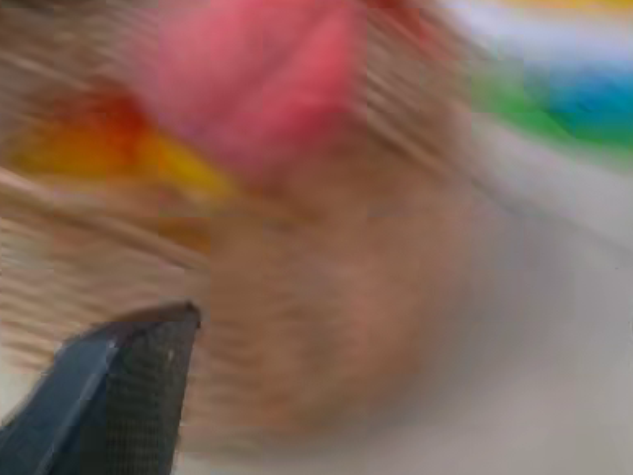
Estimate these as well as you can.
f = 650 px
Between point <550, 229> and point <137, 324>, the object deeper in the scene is point <550, 229>.
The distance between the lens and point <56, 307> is one hundred seventy-eight millimetres.
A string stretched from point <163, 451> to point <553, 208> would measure two hundred seventy-two millimetres.
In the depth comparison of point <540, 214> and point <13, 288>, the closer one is point <13, 288>.
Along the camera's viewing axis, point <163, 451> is eighty-six millimetres out.
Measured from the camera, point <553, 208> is three hundred sixteen millimetres away.
